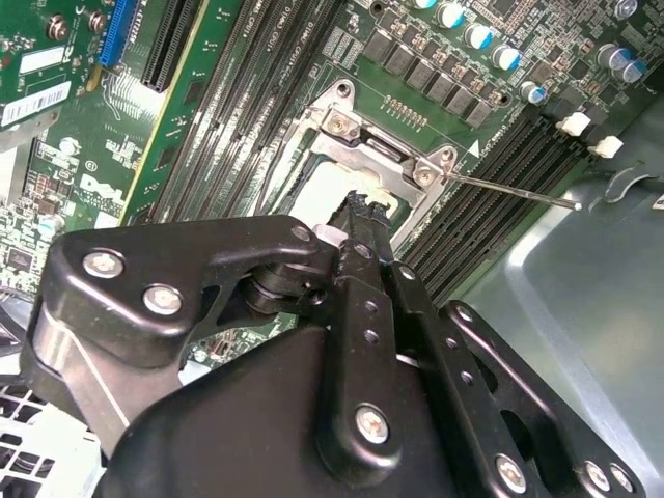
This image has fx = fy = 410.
Prompt: Less than 20 centimeters from the camera: is that where the point at x=306, y=315 is? Reply YES or NO.
Response: YES

Prompt: How much distance separates the camera from the point at x=63, y=216? (Unit: centimeters) Tell me briefly.
Response: It's roughly 20.2 centimeters from the lens.

Prompt: The point at x=548, y=204 or the point at x=292, y=109: which one is nearer the camera? Tell me briefly.
Response: The point at x=292, y=109 is nearer.

Prompt: When you look at this photo, can you tell me which of the two, the point at x=514, y=479 or the point at x=209, y=249, is positioned farther away from the camera that took it? Tell me briefly.
Response: I'd go with the point at x=209, y=249.

